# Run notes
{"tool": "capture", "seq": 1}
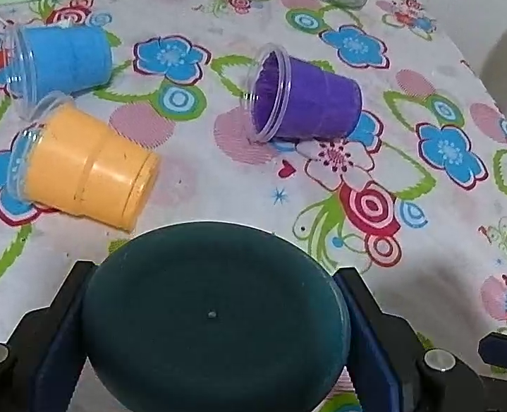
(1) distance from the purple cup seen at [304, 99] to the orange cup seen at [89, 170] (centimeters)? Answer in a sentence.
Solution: As the crow flies, the purple cup seen at [304, 99] to the orange cup seen at [89, 170] is 16.0 cm.
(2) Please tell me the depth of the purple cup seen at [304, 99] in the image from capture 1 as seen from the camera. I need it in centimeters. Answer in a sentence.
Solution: The range from the camera to the purple cup seen at [304, 99] in the image from capture 1 is 30.7 cm.
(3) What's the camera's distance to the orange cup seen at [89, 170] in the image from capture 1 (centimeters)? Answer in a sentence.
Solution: The range from the camera to the orange cup seen at [89, 170] in the image from capture 1 is 23.7 cm.
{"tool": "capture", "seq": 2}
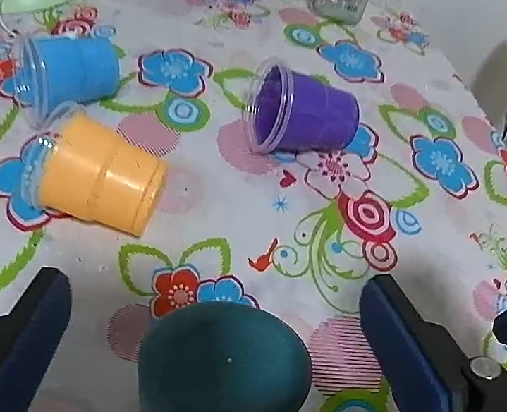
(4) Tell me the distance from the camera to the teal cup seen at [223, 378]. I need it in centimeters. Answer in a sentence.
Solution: The teal cup seen at [223, 378] lies at roughly 14.2 cm from the camera.
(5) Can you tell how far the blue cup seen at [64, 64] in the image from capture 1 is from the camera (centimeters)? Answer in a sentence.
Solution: Seen from the camera, the blue cup seen at [64, 64] in the image from capture 1 lies at a depth of 29.6 cm.
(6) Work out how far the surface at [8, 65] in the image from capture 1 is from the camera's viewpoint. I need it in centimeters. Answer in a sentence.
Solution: Along the camera's viewing axis, the surface at [8, 65] in the image from capture 1 is 33.7 cm out.
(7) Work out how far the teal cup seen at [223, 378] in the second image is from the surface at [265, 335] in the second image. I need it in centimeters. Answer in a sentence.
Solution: The vector from the teal cup seen at [223, 378] in the second image to the surface at [265, 335] in the second image has a length of 2.3 cm.
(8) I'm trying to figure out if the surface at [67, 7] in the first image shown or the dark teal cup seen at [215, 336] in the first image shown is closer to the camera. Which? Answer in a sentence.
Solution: Of the surface at [67, 7] in the first image shown and the dark teal cup seen at [215, 336] in the first image shown, the one in front from the camera's view is the dark teal cup seen at [215, 336] in the first image shown.
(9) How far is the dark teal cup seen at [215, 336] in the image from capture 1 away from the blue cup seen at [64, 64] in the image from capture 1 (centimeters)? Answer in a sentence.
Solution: A straight line from the dark teal cup seen at [215, 336] in the image from capture 1 to the blue cup seen at [64, 64] in the image from capture 1 would be 28.2 cm long.
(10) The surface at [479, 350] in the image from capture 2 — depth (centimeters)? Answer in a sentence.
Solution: The surface at [479, 350] in the image from capture 2 has a depth from the camera of 28.7 cm.
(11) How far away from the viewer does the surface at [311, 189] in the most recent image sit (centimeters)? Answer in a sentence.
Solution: By my estimate, the surface at [311, 189] in the most recent image is 35.2 cm from the camera.
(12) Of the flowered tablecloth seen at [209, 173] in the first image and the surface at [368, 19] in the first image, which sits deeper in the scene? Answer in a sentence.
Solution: Measured from the camera, the farther of the flowered tablecloth seen at [209, 173] in the first image and the surface at [368, 19] in the first image is the surface at [368, 19] in the first image.
